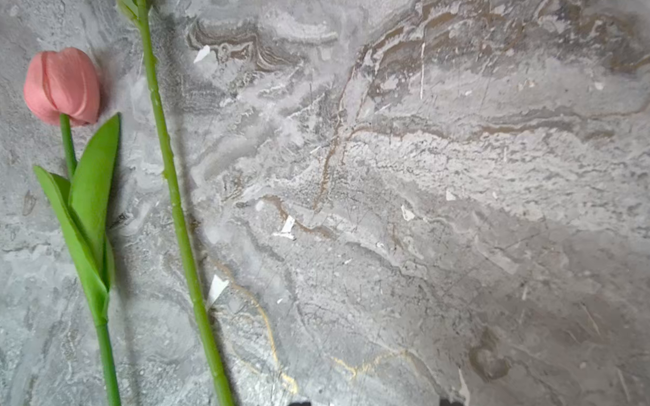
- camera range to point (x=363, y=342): 151 mm
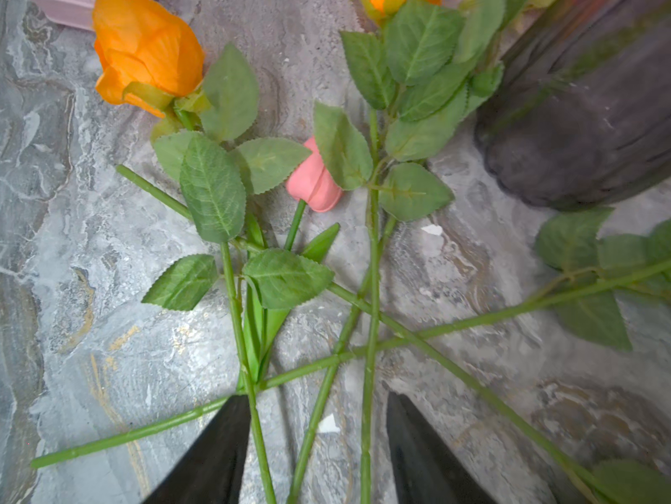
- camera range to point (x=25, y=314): 182 mm
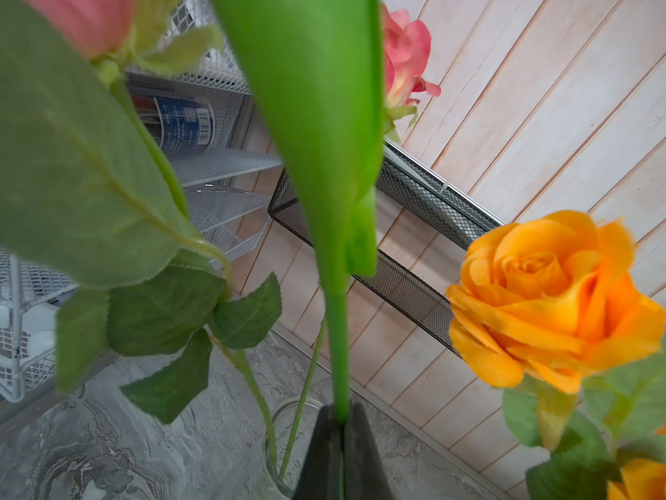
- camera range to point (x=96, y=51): 65 mm
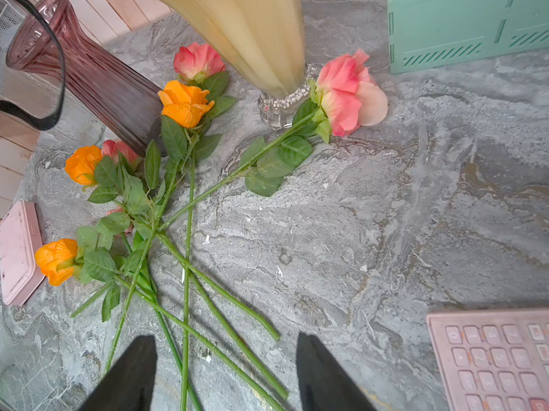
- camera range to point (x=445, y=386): 236 mm
